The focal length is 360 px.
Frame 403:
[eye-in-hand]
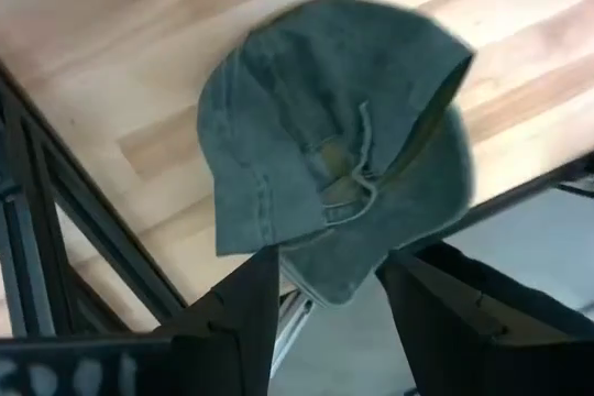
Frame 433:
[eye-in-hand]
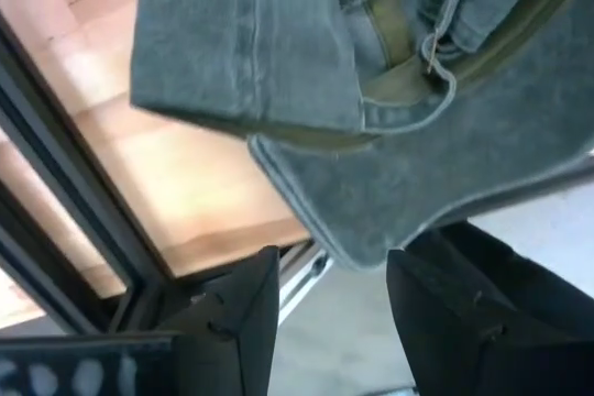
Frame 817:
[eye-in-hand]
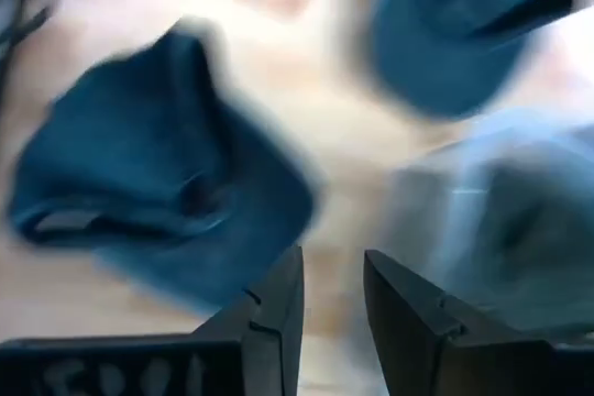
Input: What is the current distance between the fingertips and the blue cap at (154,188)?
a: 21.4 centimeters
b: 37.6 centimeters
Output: a
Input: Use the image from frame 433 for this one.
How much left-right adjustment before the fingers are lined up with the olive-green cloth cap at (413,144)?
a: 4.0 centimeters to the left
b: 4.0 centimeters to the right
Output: b
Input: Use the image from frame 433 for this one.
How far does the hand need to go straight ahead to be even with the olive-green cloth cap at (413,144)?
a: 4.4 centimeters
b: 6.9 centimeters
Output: b
